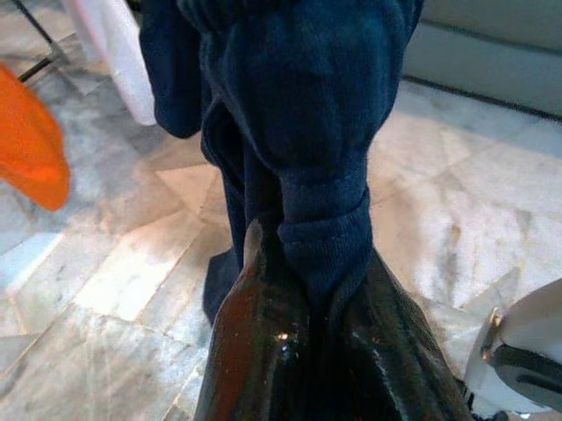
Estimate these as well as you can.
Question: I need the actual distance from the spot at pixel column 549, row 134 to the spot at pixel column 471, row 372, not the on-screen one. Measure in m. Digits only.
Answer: 0.925

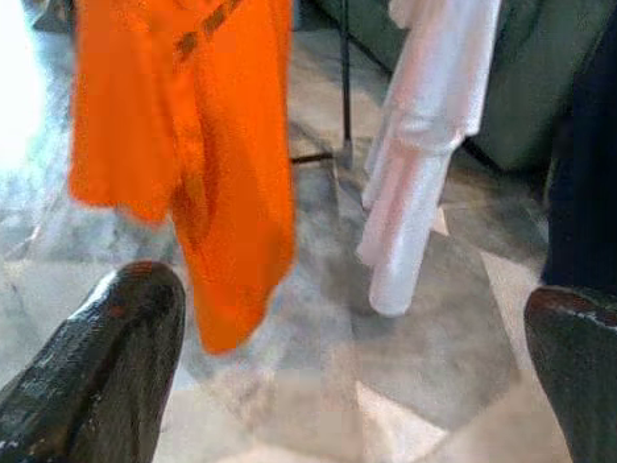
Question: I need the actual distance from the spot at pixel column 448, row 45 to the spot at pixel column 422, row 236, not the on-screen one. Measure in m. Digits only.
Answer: 0.295

